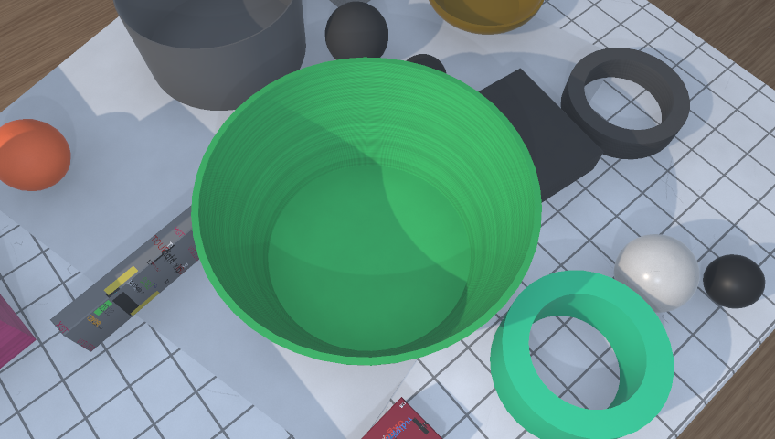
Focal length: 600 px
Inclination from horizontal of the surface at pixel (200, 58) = 88 degrees
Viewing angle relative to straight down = 27 degrees
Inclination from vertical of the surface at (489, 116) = 13 degrees
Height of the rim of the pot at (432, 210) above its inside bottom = 0.094 meters
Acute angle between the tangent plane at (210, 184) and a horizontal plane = 77 degrees
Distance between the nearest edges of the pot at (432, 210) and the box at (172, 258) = 0.019 meters
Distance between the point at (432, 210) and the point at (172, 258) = 0.201 meters
